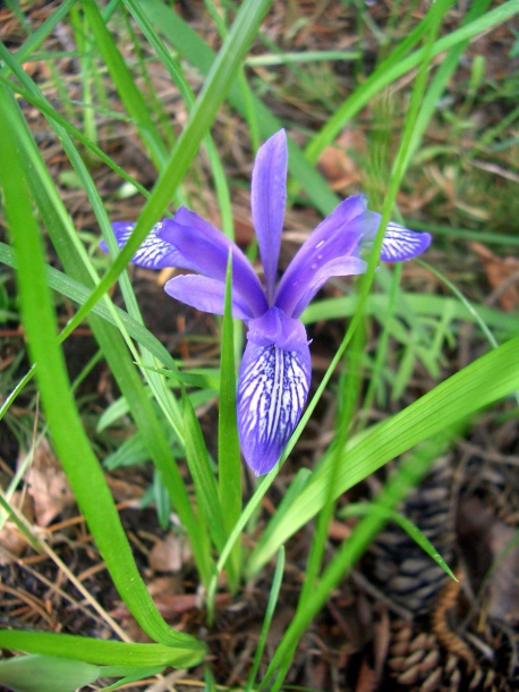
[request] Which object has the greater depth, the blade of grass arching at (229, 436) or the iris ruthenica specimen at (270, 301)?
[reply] I think the iris ruthenica specimen.
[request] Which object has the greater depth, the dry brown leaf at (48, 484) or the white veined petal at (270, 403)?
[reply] I think the dry brown leaf.
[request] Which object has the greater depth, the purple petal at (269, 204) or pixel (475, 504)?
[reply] I think pixel (475, 504).
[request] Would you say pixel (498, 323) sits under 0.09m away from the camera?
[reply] no
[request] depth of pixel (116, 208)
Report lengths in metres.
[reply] The depth is 0.218m.
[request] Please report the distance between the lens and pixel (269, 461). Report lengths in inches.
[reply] It's roughly 5.1in from the lens.
